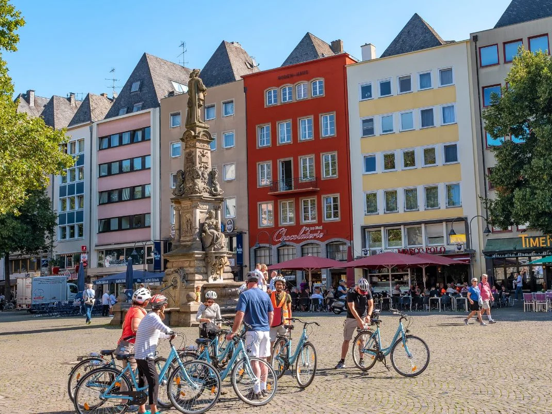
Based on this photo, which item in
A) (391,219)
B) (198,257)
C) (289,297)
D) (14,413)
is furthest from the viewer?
(391,219)

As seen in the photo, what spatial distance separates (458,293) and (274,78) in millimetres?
23018

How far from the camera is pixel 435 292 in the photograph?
32162mm

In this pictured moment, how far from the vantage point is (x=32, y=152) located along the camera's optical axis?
28178 millimetres

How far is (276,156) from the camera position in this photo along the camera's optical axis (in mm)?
48163

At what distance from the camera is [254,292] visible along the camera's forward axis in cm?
932

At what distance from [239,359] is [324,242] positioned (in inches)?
1429

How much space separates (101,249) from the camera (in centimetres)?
5816

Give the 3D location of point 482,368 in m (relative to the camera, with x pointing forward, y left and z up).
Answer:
(11.76, -3.51, -2.74)

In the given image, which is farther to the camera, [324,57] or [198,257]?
[324,57]

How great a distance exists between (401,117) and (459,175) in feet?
17.7

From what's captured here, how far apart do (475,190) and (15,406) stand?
35617mm

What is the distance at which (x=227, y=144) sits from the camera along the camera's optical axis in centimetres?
5088

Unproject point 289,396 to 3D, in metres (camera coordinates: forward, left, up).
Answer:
(9.57, -0.19, -2.63)

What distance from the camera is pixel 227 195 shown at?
50.1m

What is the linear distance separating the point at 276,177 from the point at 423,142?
10.6 m

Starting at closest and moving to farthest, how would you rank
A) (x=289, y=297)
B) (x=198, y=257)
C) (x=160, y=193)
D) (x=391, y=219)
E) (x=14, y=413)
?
(x=14, y=413)
(x=289, y=297)
(x=198, y=257)
(x=391, y=219)
(x=160, y=193)

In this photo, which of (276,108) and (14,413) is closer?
(14,413)

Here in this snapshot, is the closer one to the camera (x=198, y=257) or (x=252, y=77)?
(x=198, y=257)

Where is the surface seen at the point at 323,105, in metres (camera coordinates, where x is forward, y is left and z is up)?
(46.56, -3.18, 6.83)

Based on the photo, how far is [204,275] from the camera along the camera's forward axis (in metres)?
22.9

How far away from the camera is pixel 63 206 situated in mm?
62928

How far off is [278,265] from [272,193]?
1200 cm
